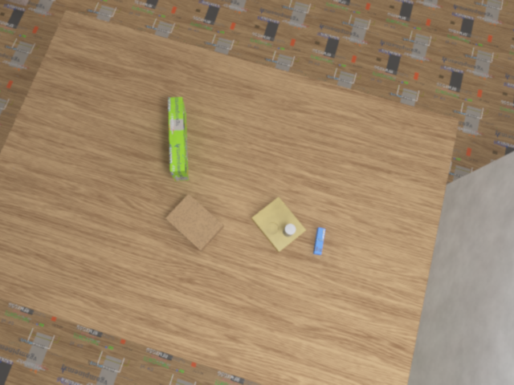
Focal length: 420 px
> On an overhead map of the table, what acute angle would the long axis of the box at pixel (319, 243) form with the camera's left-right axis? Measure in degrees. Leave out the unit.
79
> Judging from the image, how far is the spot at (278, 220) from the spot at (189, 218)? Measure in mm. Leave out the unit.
184
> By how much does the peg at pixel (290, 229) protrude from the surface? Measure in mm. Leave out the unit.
38
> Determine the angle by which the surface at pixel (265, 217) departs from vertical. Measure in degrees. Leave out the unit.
90
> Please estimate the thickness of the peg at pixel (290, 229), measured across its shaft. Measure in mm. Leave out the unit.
21
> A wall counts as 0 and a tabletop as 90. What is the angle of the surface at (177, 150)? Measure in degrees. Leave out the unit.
90
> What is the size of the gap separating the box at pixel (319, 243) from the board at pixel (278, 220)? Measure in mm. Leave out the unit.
24
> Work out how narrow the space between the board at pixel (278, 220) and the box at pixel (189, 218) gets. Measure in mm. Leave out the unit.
60
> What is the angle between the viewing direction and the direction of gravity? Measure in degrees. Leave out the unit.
14
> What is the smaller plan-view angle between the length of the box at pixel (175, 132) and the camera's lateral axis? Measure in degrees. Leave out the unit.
86
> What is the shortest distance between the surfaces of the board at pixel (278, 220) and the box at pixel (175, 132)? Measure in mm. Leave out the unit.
159
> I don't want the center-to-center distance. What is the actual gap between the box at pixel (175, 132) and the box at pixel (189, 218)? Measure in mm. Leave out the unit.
37
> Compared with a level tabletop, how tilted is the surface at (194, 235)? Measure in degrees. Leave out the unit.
0
